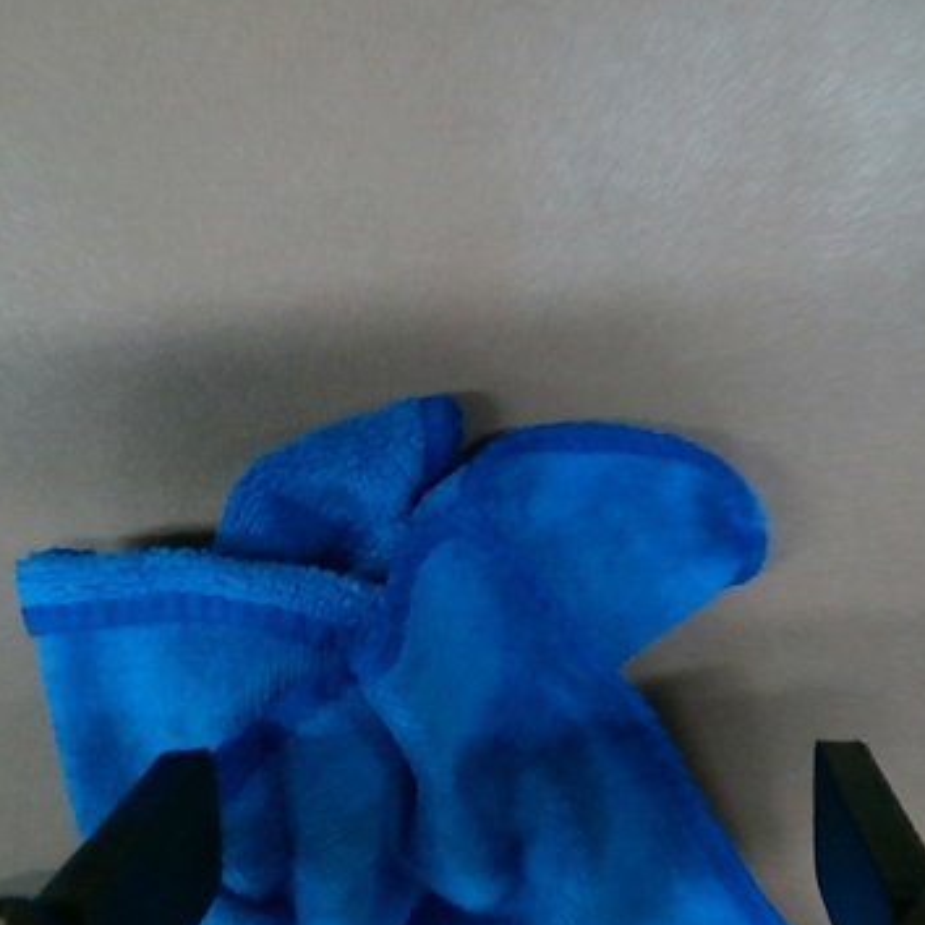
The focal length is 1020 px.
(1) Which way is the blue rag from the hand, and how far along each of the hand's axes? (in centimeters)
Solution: 0.7 cm to the left, 0.8 cm down and 0.5 cm back.
